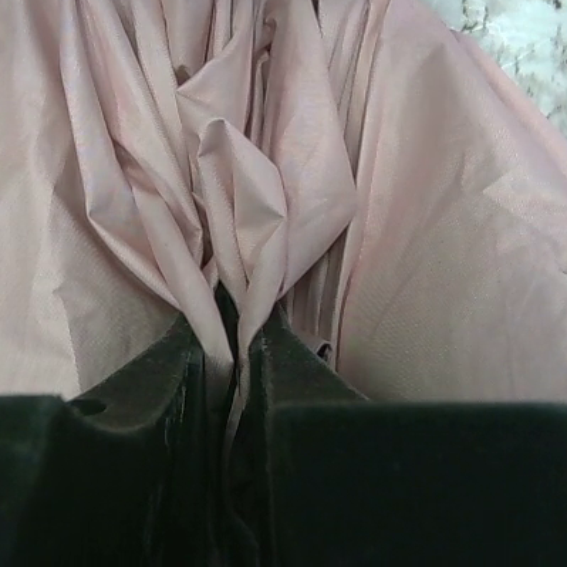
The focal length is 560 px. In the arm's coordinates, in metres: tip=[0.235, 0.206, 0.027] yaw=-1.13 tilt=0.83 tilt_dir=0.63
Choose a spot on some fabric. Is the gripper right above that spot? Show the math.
Fabric: at (157, 120)
Where the gripper would land: (253, 289)
Gap right in the picture ≈ -0.009 m
Gap up in the picture ≈ 0.045 m
Picture right, in the arm's axes = (cos(yaw), sin(yaw)) = (cos(-1.13), sin(-1.13)) = (0.427, -0.904)
Picture up, in the arm's axes = (-sin(yaw), cos(yaw)) = (0.904, 0.427)
Move = gap right × picture right + gap up × picture up = -0.009 × (0.427, -0.904) + 0.045 × (0.904, 0.427) = (0.037, 0.027) m
Goal = tip + move = (0.235, 0.206) + (0.037, 0.027) = (0.272, 0.233) m
Distance to move = √(0.037² + 0.027²) = 0.046 m
Lined up (within 0.02 m)? 0.046 ≥ 0.02, so no
